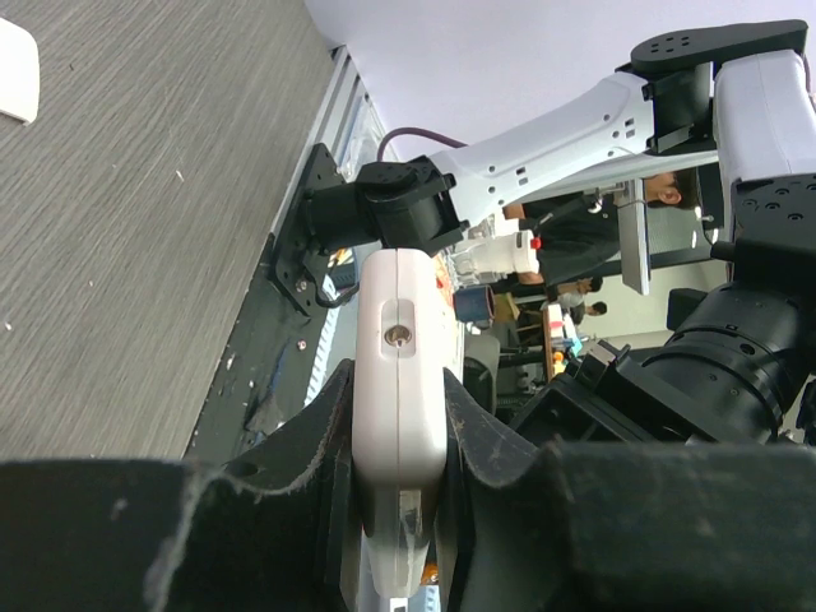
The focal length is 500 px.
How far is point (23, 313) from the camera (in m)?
0.238
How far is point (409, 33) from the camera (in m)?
0.650
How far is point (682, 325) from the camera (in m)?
0.243
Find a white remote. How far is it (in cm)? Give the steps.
Position in the image: (400, 423)
Endpoints: (353, 423), (445, 424)
Apparent size = √((445 - 353)² + (424 - 423)²) = 92 px
Real size ≈ 1.6 cm
Depth = focal length · real size / apparent size = 500 · 1.6 / 92 = 8.7 cm
